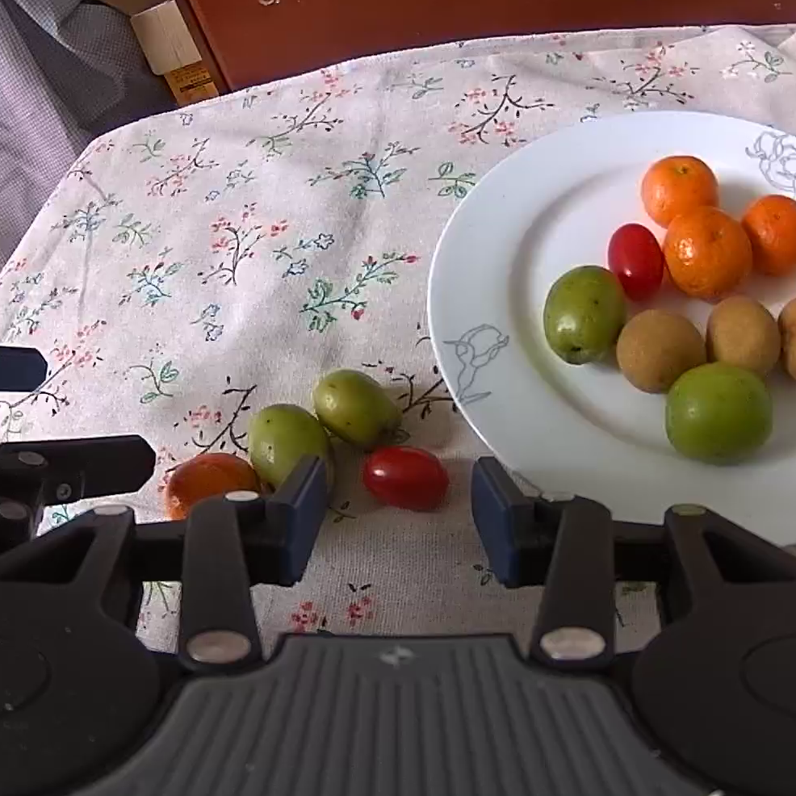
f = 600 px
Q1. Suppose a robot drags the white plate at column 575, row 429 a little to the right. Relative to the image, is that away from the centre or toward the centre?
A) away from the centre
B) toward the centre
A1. A

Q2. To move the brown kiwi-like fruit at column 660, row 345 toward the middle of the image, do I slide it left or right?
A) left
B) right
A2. A

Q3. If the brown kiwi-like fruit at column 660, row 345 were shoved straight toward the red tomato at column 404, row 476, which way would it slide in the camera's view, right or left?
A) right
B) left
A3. B

